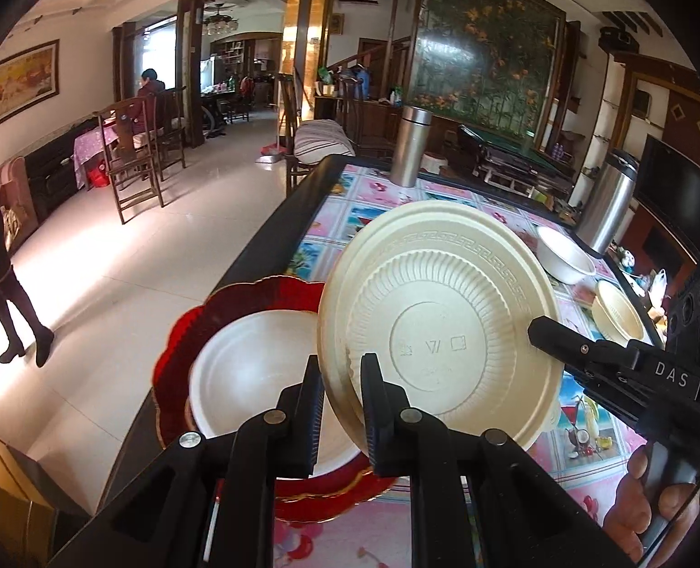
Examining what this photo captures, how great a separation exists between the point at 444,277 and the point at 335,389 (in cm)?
10.0

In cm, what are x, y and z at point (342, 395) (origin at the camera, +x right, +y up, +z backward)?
(-0.3, -4.4, -10.4)

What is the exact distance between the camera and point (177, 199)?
2034mm

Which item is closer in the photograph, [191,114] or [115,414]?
[115,414]

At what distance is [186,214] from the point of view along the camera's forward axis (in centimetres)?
184.6

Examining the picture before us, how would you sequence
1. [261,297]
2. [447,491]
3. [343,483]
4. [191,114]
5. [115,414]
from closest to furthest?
1. [447,491]
2. [343,483]
3. [261,297]
4. [115,414]
5. [191,114]

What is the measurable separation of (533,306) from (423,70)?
3.452 m

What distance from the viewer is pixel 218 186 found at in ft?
7.369

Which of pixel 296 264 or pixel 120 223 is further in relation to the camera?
pixel 120 223

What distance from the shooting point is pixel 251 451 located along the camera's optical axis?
0.060m

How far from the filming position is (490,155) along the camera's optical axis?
1.678 metres

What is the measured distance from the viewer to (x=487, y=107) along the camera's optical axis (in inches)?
101.61

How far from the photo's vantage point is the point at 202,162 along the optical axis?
2.749 metres

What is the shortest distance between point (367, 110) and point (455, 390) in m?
3.128

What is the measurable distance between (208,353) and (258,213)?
1.929 metres

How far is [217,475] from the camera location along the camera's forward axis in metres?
0.059

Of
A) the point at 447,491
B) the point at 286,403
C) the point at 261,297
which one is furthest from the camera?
the point at 261,297

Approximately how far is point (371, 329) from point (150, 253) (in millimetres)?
1877

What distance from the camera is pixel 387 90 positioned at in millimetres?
2639

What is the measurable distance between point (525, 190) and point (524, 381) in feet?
8.065

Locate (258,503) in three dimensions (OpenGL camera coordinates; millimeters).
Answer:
(-19, -47, -44)

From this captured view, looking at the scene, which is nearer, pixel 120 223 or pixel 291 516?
pixel 291 516

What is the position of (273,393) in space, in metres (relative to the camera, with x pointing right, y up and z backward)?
(-0.055, -0.079, -0.185)
